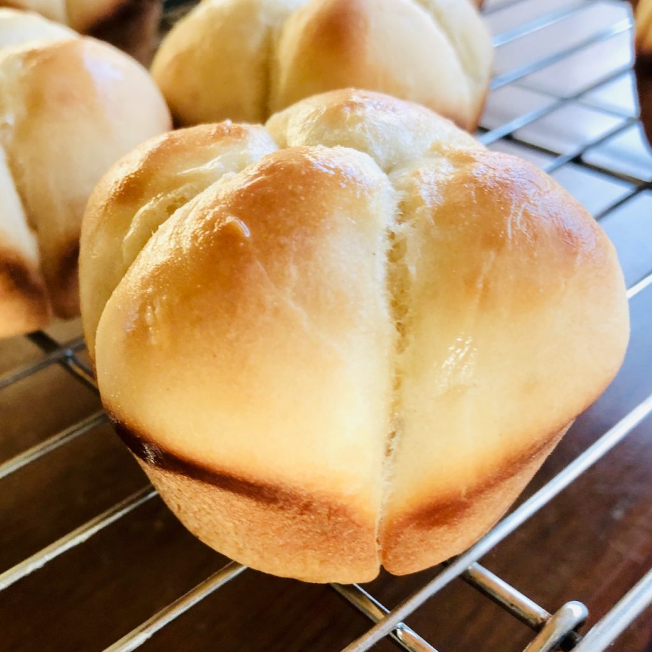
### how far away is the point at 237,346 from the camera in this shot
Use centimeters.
15.1 cm

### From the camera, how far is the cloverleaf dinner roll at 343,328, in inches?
5.9 in

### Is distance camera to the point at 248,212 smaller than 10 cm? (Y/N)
N

